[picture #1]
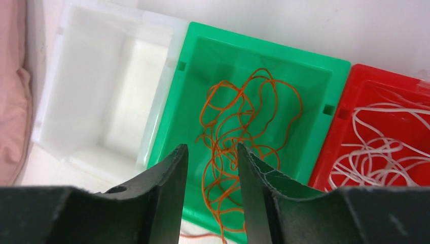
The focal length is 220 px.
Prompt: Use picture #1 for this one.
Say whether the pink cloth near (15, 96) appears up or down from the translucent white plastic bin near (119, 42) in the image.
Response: down

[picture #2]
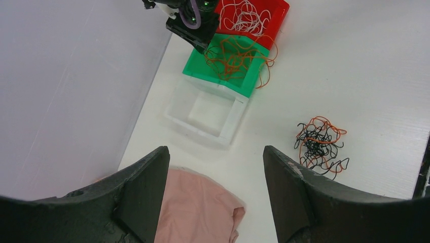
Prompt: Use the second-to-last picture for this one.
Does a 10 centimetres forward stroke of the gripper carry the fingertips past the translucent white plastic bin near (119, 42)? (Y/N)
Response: N

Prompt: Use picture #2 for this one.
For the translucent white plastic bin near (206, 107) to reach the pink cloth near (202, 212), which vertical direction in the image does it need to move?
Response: down

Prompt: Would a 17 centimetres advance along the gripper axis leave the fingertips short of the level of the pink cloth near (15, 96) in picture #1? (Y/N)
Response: N

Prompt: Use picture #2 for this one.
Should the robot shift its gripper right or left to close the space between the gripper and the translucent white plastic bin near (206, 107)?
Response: left

